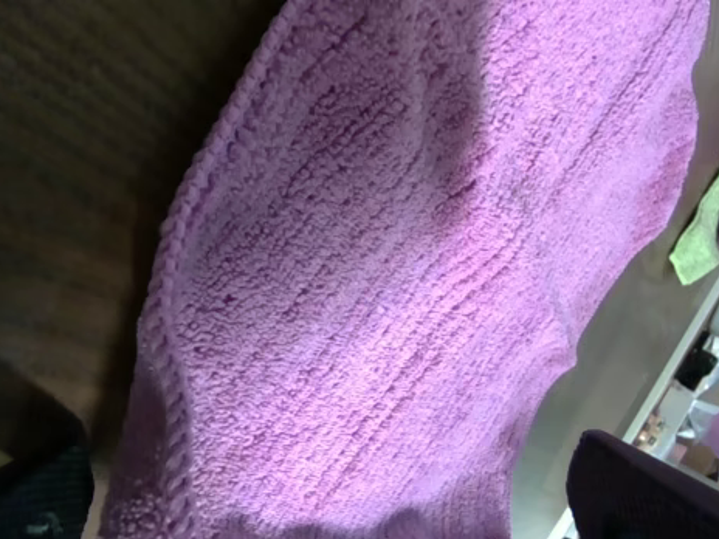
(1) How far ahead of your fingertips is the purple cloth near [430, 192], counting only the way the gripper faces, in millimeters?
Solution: 60
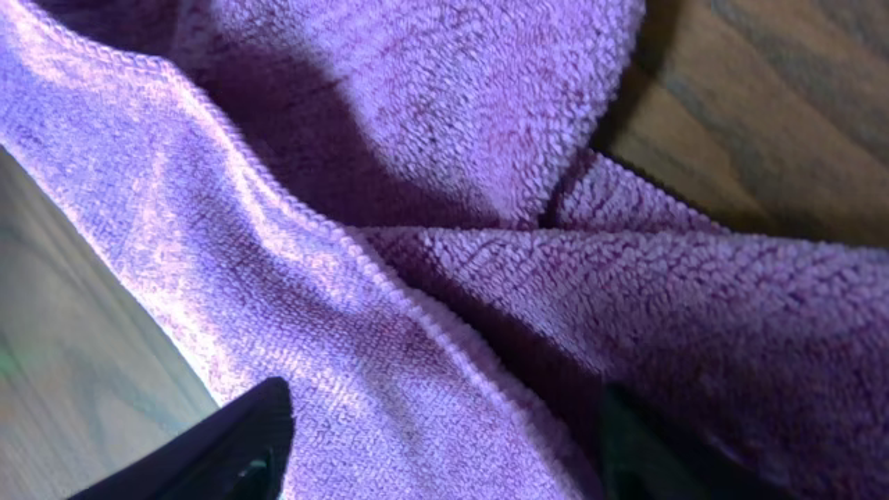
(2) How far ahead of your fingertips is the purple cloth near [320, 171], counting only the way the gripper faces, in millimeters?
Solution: 56
